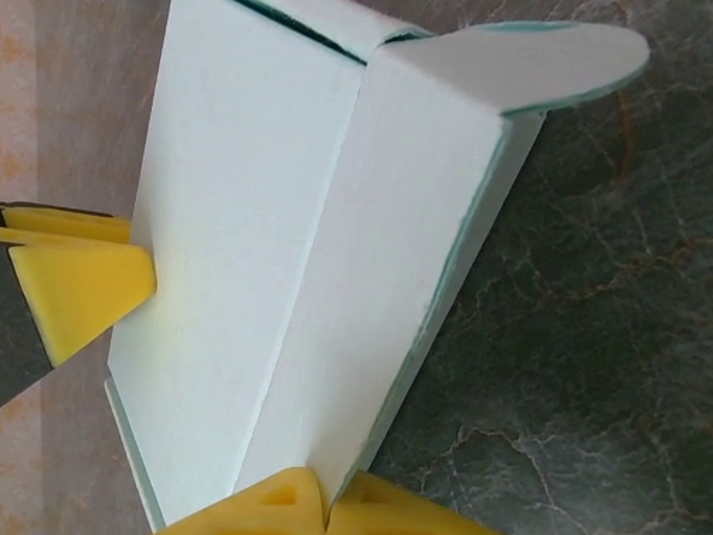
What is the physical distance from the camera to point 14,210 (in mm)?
196

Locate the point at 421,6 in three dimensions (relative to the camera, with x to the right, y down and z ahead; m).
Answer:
(0.016, -0.063, 0.138)

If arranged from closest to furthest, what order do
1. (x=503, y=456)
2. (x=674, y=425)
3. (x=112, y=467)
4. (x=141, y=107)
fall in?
1. (x=674, y=425)
2. (x=503, y=456)
3. (x=141, y=107)
4. (x=112, y=467)

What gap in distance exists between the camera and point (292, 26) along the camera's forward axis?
0.352ft

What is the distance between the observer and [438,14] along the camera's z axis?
13.3 centimetres

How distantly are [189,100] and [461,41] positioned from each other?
0.290 feet

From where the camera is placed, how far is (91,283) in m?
0.155

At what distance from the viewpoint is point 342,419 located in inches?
3.29

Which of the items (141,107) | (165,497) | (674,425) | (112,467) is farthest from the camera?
(112,467)

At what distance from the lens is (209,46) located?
5.30 inches

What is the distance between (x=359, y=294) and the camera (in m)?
0.081

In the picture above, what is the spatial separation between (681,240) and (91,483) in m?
0.425

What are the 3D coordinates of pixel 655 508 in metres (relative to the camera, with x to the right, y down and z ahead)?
(0.050, 0.040, 0.093)

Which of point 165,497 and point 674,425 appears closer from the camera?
point 674,425

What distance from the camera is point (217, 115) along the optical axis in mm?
132

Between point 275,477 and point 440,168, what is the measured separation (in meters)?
0.053

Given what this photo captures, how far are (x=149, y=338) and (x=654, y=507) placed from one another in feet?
0.469

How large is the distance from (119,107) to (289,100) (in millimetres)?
280

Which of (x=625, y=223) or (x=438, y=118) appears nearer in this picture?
(x=438, y=118)

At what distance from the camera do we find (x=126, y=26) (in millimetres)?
330

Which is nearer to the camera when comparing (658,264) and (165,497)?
(658,264)

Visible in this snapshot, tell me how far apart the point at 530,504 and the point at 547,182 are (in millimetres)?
64

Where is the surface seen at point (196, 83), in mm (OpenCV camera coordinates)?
(-41, -47, 142)
